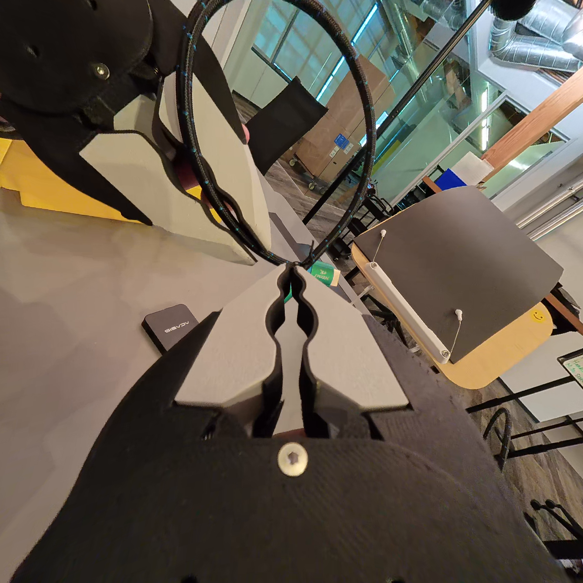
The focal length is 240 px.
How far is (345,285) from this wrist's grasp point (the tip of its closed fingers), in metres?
0.64

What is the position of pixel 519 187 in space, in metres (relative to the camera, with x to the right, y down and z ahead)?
(2.813, -1.285, 3.023)

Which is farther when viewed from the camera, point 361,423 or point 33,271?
point 33,271

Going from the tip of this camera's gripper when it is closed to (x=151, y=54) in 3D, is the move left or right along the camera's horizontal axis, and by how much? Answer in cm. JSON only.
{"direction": "left", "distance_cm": 6.4}

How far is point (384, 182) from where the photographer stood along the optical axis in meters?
4.50

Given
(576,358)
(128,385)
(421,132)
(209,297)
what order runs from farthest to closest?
(421,132)
(576,358)
(209,297)
(128,385)

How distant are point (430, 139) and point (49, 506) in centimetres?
526.9

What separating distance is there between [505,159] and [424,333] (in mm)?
2626

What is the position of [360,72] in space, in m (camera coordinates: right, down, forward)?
(0.041, -0.130, 0.145)

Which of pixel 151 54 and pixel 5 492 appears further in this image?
pixel 5 492

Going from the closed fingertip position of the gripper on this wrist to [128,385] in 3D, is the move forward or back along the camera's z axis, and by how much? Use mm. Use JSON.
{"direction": "forward", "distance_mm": 108}

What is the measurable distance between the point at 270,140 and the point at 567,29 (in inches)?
110.72

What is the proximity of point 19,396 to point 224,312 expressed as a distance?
0.817 feet

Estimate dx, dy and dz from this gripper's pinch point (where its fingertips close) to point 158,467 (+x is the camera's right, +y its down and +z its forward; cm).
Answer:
(-2.6, 4.9, -10.5)

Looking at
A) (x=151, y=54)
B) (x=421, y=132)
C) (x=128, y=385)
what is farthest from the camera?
(x=421, y=132)

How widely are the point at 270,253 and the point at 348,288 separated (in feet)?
2.13

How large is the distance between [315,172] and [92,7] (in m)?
4.03

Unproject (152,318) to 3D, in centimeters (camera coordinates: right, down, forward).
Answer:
(-17.6, 3.4, 31.0)

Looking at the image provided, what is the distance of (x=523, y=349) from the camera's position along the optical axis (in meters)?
0.42

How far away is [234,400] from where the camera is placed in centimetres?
6.5

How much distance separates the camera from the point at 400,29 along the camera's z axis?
4304 mm

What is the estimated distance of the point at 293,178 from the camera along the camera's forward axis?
373.5 cm

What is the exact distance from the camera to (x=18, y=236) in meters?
0.28

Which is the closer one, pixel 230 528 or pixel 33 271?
pixel 230 528

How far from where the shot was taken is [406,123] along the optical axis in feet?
14.26

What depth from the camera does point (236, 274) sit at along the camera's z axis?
480 millimetres

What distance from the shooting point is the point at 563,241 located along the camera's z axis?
322.4cm
